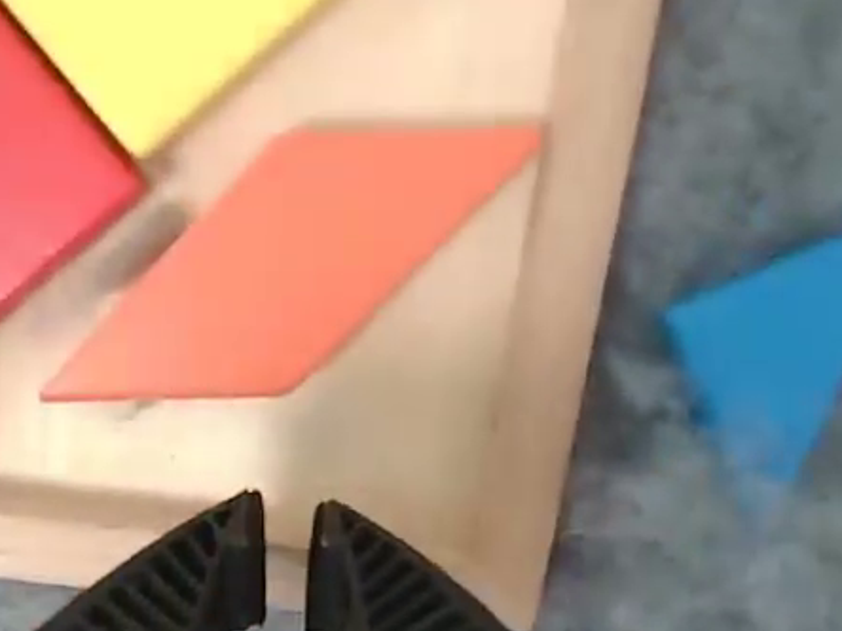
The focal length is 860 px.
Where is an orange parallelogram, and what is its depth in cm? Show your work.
Pixel: (296, 254)
Edge pixels: (224, 195), (357, 330)
Apparent size = √((357 − 224)² + (330 − 195)²) = 190 px
Physical size ≈ 2.6 cm
Depth = focal length × physical size / apparent size = 860 × 2.6 / 190 = 11.8 cm
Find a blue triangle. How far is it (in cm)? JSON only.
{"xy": [787, 359], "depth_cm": 11.0}
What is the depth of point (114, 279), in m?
0.12
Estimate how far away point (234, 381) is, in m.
0.12
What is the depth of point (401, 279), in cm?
11.7
